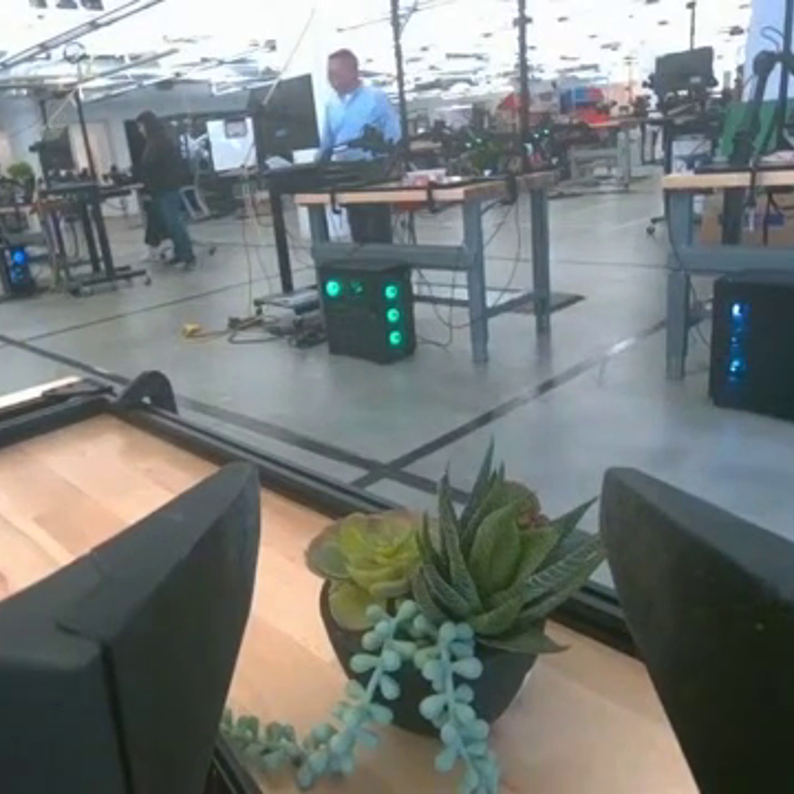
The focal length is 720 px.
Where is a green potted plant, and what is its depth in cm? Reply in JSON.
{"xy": [448, 583], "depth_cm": 28.9}
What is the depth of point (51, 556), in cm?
50.1
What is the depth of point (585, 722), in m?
0.31
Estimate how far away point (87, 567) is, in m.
0.07
